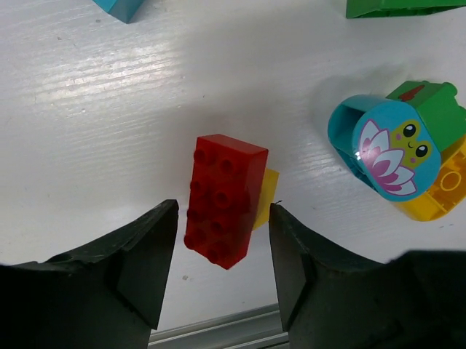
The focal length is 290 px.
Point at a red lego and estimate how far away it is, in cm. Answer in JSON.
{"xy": [228, 169], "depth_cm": 13.3}
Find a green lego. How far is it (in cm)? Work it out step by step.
Pixel: (435, 105)
Opposite edges: (422, 118), (454, 87)
Size in pixels = √((454 − 422)² + (118 − 87)²) = 45 px
Real size ≈ 2.2 cm
Depth = focal length × real size / size in pixels = 290 × 2.2 / 45 = 14.2 cm
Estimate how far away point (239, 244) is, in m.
0.147
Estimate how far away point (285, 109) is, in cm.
16.9
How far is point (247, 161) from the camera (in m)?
0.128
